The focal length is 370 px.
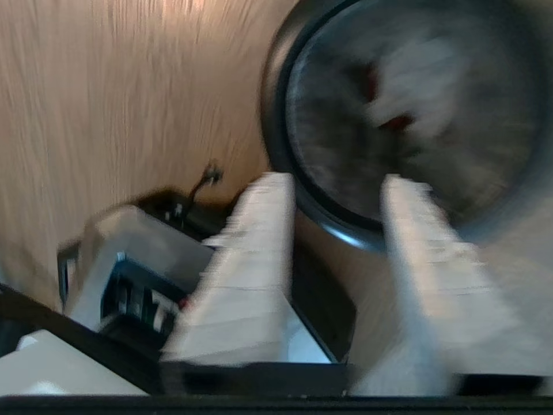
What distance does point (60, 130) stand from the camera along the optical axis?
93.4cm

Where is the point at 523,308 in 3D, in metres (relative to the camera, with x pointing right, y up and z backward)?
(0.418, -0.171, -0.591)

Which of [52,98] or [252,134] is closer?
[252,134]

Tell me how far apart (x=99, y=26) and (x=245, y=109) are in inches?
13.64

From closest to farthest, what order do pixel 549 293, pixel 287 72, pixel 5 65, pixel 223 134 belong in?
pixel 287 72, pixel 549 293, pixel 223 134, pixel 5 65

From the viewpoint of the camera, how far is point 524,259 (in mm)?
563

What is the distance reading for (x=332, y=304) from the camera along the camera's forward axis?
1.871ft

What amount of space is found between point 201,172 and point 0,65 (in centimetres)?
58.6

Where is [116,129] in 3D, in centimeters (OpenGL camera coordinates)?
(-35.2, 17.3, -85.4)

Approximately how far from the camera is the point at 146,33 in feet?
2.351

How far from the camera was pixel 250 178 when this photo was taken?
2.374ft

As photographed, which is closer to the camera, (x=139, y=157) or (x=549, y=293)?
(x=549, y=293)

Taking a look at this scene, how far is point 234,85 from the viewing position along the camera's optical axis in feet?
2.212

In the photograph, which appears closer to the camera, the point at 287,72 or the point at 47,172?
the point at 287,72

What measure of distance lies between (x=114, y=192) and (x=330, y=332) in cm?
67.6

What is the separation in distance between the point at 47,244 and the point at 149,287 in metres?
0.764

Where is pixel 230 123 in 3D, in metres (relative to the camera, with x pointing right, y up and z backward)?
(-0.084, 0.158, -0.706)

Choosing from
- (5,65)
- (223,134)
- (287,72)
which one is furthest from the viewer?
(5,65)

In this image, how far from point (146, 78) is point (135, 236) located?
360 millimetres

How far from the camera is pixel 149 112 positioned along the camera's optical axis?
2.573ft

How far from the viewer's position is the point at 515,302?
59.7 cm

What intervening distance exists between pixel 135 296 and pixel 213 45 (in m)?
0.448

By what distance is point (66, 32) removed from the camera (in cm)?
79.3
